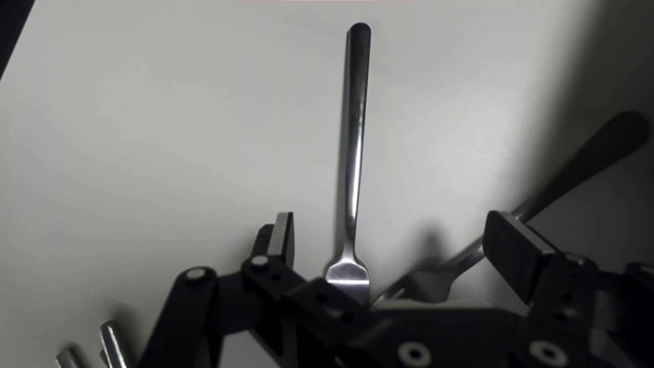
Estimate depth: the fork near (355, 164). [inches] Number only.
7.7

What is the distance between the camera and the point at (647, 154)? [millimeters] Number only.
191

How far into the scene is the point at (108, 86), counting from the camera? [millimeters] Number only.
209

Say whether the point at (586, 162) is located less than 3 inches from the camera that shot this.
Nope

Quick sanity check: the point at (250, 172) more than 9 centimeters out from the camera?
Yep

